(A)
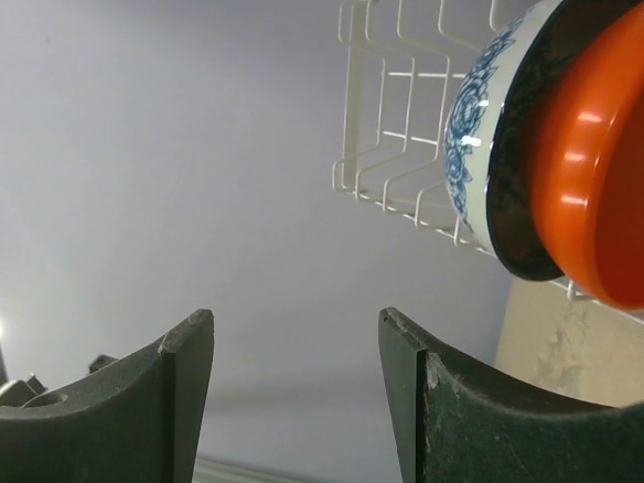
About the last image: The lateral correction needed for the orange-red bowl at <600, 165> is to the right.
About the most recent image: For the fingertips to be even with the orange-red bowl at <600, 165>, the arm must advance 1.7cm.
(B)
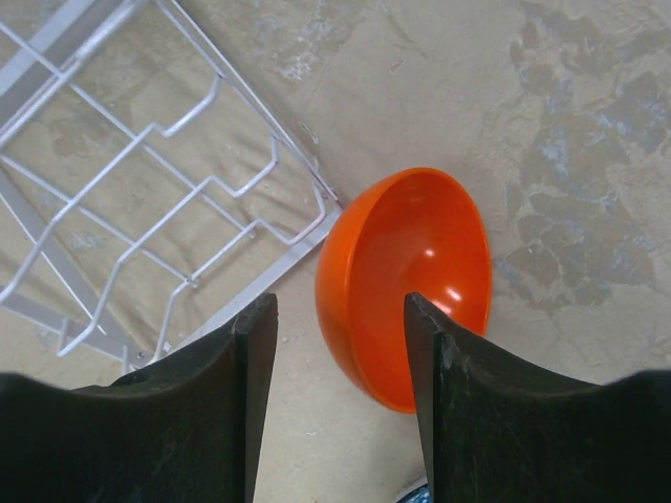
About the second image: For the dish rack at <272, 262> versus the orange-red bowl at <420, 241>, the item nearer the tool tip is the orange-red bowl.
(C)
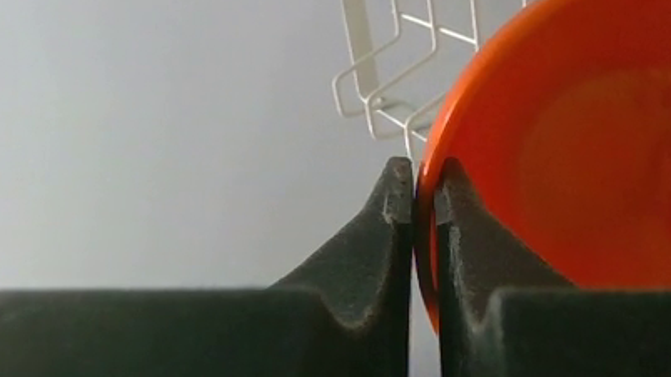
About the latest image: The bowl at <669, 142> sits 6.8cm from the gripper's fingertips.
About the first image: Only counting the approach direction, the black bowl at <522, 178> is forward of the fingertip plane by 3.9cm.
